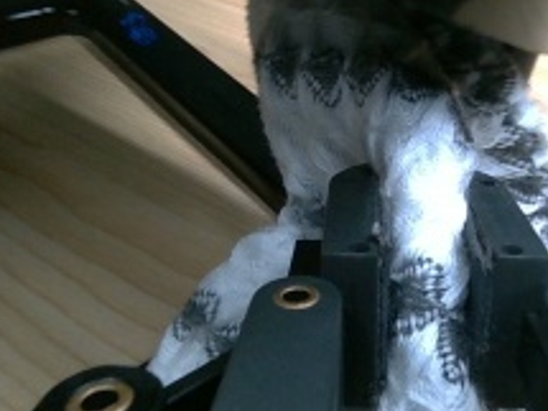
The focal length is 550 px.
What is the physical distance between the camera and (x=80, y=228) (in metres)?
0.20

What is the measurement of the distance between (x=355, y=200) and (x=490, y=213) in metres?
0.02

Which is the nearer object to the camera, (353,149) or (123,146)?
(353,149)

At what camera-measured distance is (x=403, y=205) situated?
88mm

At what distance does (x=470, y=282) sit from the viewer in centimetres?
8.3

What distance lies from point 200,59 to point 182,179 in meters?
0.07

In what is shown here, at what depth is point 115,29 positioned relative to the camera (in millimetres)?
278

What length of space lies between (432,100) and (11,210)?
0.528 ft

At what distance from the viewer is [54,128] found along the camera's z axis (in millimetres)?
237

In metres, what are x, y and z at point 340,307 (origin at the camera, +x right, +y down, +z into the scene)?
(0.009, 0.013, 0.071)

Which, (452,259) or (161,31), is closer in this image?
(452,259)

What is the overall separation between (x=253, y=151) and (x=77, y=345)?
0.09m

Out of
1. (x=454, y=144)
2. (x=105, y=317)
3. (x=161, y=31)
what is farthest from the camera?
(x=161, y=31)

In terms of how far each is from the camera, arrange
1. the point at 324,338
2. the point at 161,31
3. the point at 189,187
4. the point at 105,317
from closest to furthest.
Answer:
the point at 324,338 < the point at 105,317 < the point at 189,187 < the point at 161,31

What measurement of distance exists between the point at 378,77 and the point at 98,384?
67mm

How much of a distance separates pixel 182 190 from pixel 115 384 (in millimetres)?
150

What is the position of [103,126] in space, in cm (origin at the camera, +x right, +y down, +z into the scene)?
(-6.8, -3.2, 23.9)

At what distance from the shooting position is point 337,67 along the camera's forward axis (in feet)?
0.34

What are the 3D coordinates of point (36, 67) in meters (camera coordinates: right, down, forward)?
(-0.106, -0.063, 0.270)

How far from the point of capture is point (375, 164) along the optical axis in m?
0.10

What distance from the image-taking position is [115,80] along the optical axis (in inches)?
10.41

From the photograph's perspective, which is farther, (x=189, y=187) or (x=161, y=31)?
(x=161, y=31)

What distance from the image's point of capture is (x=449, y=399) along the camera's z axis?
76 millimetres
